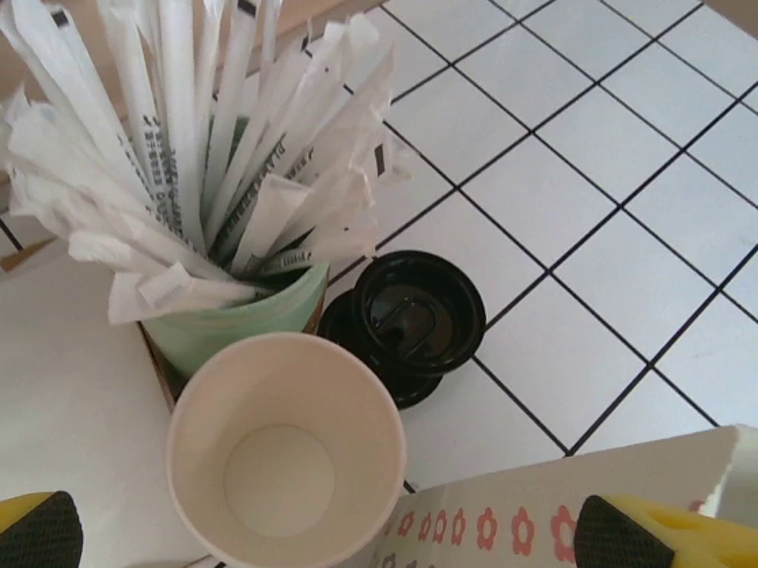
**Can you tell me whether the matt cream paper cup at (x=285, y=450) is within 0.3 m of the gripper's fingertips in a straight line?
A) No
B) Yes**
B) Yes

**To be placed on the matt cream paper cup at (x=285, y=450), does the glossy black lid at (x=412, y=321) have to go down or up in the frame?
A) down
B) up**
A) down

**Looking at this shot, is the glossy black lid at (x=412, y=321) on the left side of the fingertips?
A) Yes
B) No**
B) No

